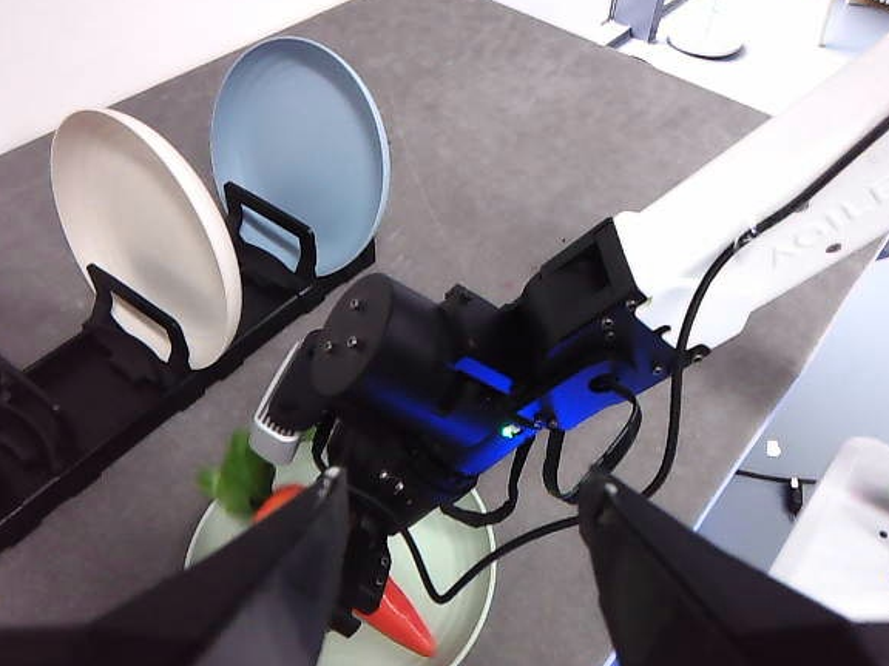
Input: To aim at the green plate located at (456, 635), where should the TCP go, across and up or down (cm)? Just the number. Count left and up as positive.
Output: [+0.7, -25.8]
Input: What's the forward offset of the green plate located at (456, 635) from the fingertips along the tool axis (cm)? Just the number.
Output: 24.2
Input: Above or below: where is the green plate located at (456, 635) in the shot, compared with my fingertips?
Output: below
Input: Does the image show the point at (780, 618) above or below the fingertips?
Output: below
